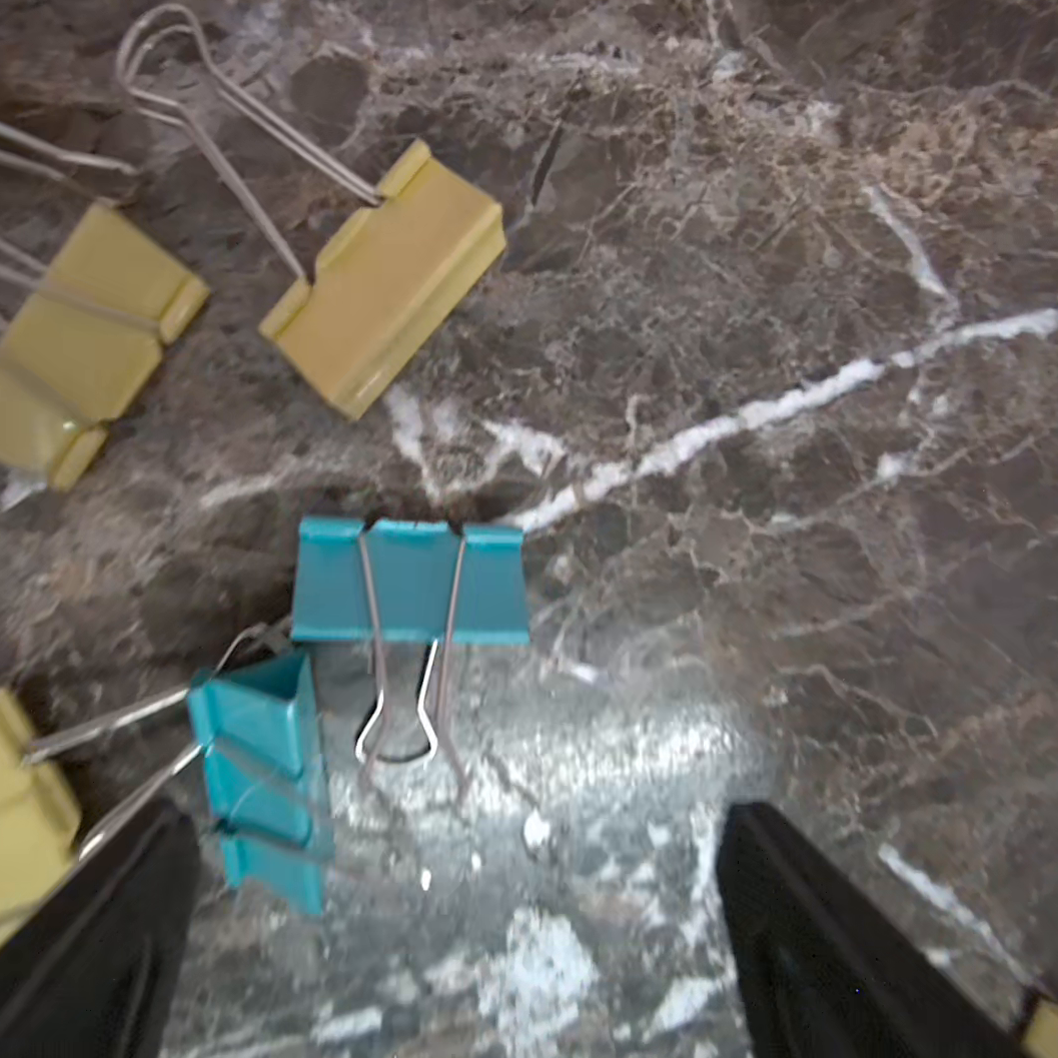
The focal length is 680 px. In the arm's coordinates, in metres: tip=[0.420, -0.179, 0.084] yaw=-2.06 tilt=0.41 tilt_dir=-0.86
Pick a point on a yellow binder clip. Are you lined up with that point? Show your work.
Yellow binder clip: pixel (415, 246)
Where the gripper would land: (413, 650)
Offset right in the image: about 0.000 m
Offset up in the image: about 0.086 m
Image right, in the arm's axes = (cos(yaw), sin(yaw)) = (cos(-2.06), sin(-2.06)) = (-0.470, -0.883)
Image up, in the arm's axes = (-sin(yaw), cos(yaw)) = (0.883, -0.470)
Move = offset right * image right + offset up * image up = 0.000 * (-0.470, -0.883) + 0.086 * (0.883, -0.470) = (0.076, -0.040) m
Target = tip + move = (0.420, -0.179) + (0.076, -0.040) = (0.496, -0.219) m
Length of the move = sqrt(0.076^2 + (-0.040)^2) = 0.086 m
Lined up (within 0.02 m)? 0.086 >= 0.02, so no
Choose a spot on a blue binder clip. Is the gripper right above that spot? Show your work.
Blue binder clip: pixel (389, 580)
Where the gripper would land: (413, 650)
Offset right in the image: about -0.006 m
Offset up in the image: about 0.020 m
Image right, in the arm's axes = (cos(yaw), sin(yaw)) = (cos(-2.06), sin(-2.06)) = (-0.470, -0.883)
Image up, in the arm's axes = (-sin(yaw), cos(yaw)) = (0.883, -0.470)
Move = offset right * image right + offset up * image up = -0.006 * (-0.470, -0.883) + 0.020 * (0.883, -0.470) = (0.020, -0.004) m
Target = tip + move = (0.420, -0.179) + (0.020, -0.004) = (0.440, -0.183) m
Length of the move = sqrt(0.020^2 + (-0.004)^2) = 0.02040 m
Lined up (within 0.02 m)? 0.02040 >= 0.02, so no
